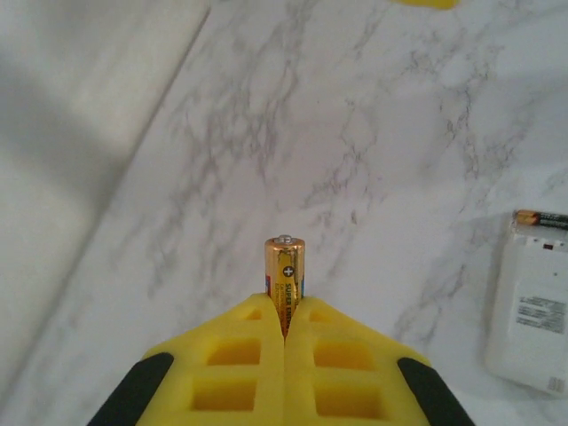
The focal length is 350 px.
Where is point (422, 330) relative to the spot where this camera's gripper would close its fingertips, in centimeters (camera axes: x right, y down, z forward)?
(11.0, 6.5, 18.0)

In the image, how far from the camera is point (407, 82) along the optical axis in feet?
1.271

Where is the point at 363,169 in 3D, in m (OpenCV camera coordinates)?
(0.084, -0.043, 0.364)

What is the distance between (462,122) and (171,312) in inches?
14.51

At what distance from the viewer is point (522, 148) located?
0.987ft

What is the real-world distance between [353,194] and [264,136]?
15.9 centimetres

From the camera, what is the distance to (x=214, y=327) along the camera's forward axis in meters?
0.075

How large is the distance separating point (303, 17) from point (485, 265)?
0.446 metres

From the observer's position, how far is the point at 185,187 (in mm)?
478

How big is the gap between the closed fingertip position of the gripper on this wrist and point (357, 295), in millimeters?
229

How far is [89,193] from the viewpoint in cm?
53.2

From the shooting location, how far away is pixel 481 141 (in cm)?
32.0

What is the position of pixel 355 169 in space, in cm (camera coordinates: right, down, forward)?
(7.7, -4.5, 36.9)

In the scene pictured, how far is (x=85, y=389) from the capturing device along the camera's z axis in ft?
1.317

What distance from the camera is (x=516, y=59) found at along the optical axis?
0.340 meters

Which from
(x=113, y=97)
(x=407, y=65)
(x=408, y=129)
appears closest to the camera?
(x=408, y=129)

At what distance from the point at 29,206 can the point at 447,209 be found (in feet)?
1.687

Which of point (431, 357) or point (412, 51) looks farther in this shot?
point (412, 51)

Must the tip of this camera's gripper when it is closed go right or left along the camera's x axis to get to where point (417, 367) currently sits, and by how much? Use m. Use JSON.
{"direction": "right", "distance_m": 0.023}

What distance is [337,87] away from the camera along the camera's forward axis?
0.432 m

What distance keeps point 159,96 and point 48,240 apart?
0.983ft

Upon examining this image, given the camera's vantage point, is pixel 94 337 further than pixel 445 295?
Yes

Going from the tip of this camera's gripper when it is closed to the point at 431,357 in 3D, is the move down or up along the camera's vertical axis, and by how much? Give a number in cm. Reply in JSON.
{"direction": "down", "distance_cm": 8.2}

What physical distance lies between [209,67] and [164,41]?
0.353 feet

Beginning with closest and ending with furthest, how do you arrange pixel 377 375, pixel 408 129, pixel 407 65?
pixel 377 375 < pixel 408 129 < pixel 407 65

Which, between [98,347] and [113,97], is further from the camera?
[113,97]

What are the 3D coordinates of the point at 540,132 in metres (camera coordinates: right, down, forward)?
(0.225, -0.069, 0.300)
